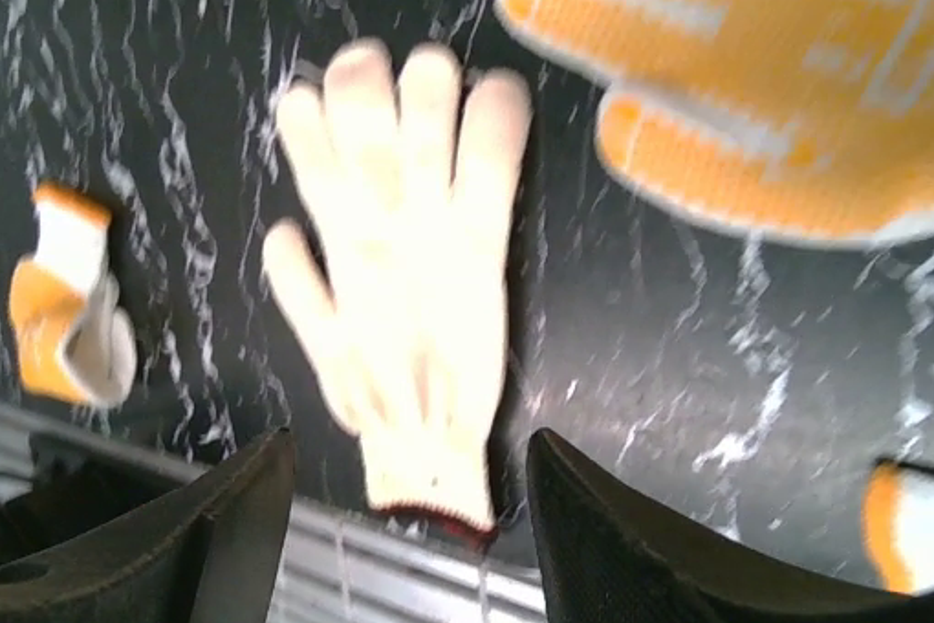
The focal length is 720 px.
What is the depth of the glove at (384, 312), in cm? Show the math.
Actual size ≈ 20.1 cm
Edges: (368, 502), (407, 60)
Size in pixels = √((407 - 368)² + (502 - 60)²) = 444 px
Depth = focal length × actual size / size in pixels = 720 × 20.1 / 444 = 32.6 cm
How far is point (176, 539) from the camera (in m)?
0.087
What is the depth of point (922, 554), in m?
0.217
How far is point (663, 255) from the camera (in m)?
0.252
